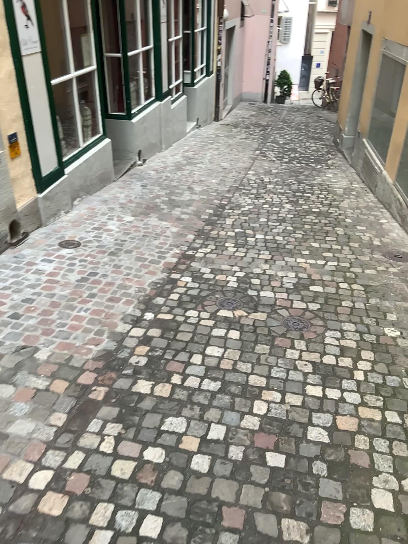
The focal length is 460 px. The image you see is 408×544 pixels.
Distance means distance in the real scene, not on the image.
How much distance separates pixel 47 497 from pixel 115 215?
3242 millimetres

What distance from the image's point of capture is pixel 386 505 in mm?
1795

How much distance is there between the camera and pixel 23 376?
2375 mm

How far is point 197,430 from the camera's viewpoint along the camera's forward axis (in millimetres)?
2121

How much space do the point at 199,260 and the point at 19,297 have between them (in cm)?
146

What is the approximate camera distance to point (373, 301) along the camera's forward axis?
3.26 metres

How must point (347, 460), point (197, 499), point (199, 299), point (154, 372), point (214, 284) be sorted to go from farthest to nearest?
point (214, 284)
point (199, 299)
point (154, 372)
point (347, 460)
point (197, 499)

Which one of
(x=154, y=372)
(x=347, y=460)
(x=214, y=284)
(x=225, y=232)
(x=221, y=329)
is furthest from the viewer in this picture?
(x=225, y=232)

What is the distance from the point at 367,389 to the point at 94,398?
1407 mm

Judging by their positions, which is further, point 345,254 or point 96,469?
point 345,254

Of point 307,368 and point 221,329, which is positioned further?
point 221,329

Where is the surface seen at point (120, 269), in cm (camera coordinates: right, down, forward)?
(-66, -2, 358)

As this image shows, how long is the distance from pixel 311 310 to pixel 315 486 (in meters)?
1.44

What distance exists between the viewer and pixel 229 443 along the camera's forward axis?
2054mm

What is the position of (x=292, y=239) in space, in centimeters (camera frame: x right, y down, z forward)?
(84, -31, 436)

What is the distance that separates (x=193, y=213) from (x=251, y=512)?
352cm

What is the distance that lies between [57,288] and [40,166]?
131 cm

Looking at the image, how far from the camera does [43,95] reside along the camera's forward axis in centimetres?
385

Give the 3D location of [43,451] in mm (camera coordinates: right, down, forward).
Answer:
(-685, 765, 1953)

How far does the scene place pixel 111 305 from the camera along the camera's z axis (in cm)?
308

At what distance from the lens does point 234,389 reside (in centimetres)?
238

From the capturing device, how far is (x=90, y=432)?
2073 millimetres

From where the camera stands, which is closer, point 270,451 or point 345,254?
point 270,451
